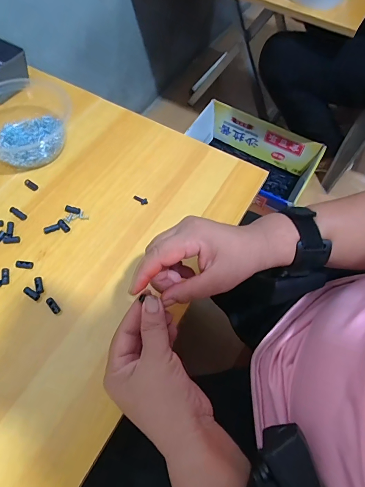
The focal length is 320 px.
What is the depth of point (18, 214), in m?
0.411
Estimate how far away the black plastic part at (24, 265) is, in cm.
37.8
